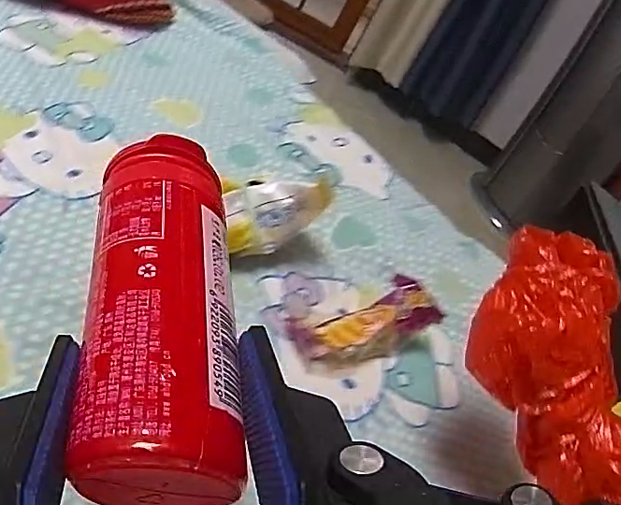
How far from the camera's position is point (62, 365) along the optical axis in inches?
4.02

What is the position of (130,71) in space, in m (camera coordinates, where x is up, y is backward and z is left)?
(0.121, -0.355, 0.116)

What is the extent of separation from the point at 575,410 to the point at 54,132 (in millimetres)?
272

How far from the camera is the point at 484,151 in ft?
7.45

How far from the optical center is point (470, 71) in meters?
2.01

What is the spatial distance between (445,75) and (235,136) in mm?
1845

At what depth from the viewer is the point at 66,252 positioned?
22.5 cm

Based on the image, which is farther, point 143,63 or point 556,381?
point 143,63

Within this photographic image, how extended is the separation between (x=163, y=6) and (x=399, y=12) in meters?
1.79

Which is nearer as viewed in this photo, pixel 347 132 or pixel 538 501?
pixel 538 501

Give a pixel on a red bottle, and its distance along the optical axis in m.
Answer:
[158,332], 0.107 m

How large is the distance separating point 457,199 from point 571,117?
489 mm

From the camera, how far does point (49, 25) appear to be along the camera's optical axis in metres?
0.35

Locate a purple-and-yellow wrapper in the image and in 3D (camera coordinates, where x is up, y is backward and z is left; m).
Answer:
(365, 322), at (-0.033, -0.274, -0.027)

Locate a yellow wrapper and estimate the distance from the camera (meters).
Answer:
[276, 211], 0.269 meters

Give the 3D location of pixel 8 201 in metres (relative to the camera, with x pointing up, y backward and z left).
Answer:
(0.022, -0.226, 0.131)

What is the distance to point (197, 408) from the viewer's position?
0.10 m

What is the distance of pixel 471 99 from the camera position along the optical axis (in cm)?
211.1

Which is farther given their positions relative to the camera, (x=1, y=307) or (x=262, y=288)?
(x=262, y=288)

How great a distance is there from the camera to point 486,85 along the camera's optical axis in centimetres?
206.5
